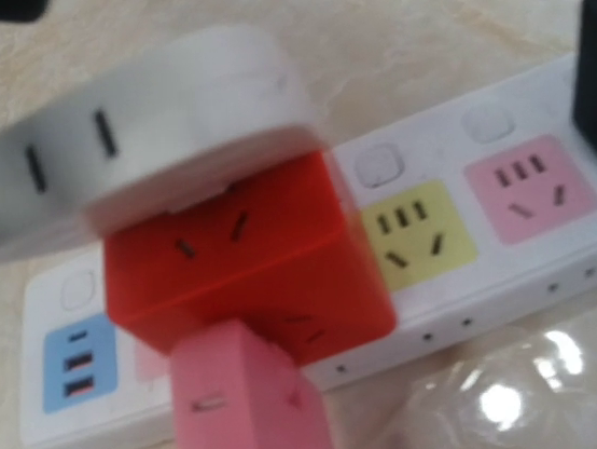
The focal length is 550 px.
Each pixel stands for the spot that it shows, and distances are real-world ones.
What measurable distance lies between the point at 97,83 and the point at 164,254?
5.6 centimetres

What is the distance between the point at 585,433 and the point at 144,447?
15.3 cm

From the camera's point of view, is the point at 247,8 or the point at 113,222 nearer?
the point at 113,222

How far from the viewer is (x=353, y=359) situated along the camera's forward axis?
0.166m

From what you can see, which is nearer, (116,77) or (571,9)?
(116,77)

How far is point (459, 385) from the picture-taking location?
170 mm

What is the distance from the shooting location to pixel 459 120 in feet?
0.625

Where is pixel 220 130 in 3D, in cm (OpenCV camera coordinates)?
(-1.0, -1.3, 7.2)

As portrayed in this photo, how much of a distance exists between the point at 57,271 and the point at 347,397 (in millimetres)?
128

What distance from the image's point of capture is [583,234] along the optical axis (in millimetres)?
153

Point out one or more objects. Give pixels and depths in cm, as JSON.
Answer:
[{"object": "red plug", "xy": [246, 264], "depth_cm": 11.5}]

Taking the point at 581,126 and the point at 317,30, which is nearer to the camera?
the point at 581,126

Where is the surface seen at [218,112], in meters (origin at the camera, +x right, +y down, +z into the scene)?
(-0.011, -0.015, 0.072)

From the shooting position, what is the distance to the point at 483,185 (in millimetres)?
173

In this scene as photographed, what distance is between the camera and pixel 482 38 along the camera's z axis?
0.252 m

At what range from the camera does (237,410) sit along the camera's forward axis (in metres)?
0.101

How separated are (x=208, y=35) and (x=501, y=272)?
11.7 centimetres

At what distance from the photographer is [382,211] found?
0.181m
